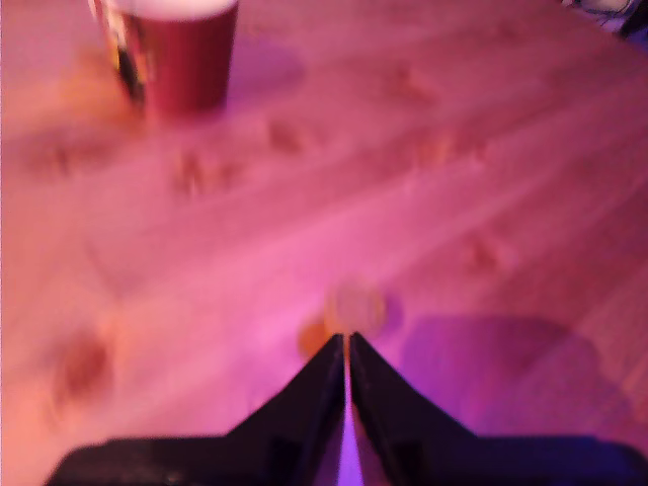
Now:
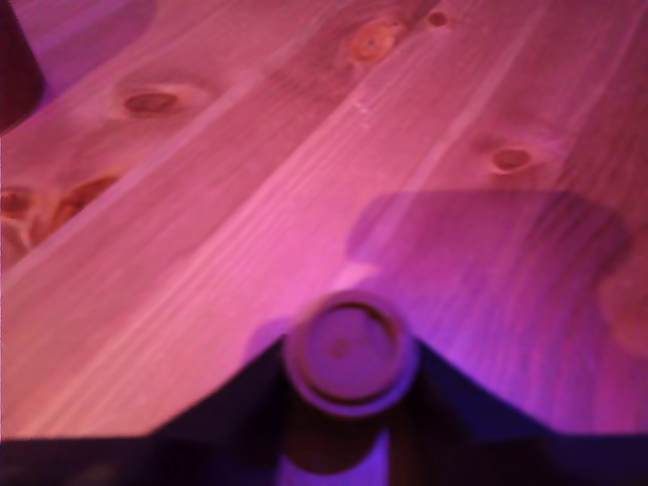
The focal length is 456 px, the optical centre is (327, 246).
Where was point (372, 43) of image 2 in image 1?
[431, 156]
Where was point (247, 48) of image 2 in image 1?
[353, 128]
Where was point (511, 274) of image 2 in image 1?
[454, 321]
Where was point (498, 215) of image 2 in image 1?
[462, 287]
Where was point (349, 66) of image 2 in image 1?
[411, 165]
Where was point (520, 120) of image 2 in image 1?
[501, 240]
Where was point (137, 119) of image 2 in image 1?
[274, 147]
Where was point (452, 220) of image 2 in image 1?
[434, 279]
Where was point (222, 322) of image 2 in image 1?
[287, 279]
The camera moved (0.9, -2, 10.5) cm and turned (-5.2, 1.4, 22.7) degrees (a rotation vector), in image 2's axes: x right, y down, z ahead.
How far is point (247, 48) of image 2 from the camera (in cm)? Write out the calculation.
Same point in image 1: (353, 128)
Lens distortion: small
Without the rotation = (353, 128) rotated by (5.2, -1.4, -22.7) degrees = (286, 85)
Shift in x = 286 - 247 = 39 px
Pixels from centre = 286 - 327 = -41 px
Depth = (focal length * move right - pixels from centre * move ahead) / shift = (456 * 0.9 - (-41) * 10.5) / 39 = (410.4 - (-430.5)) / 39 = 840.9 / 39 = 21.6 cm
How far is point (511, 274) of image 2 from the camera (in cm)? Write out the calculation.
Same point in image 1: (454, 321)
Lens distortion: small
Without the rotation = (454, 321) rotated by (5.2, -1.4, -22.7) degrees = (452, 228)
Shift in x = 452 - 511 = -59 px
Pixels from centre = 452 - 327 = 125 px
Depth = (focal length * move right - pixels from centre * move ahead) / shift = (456 * 0.9 - 125 * 10.5) / (-59) = (410.4 - 1312.5) / (-59) = -902.1 / (-59) = 15.3 cm
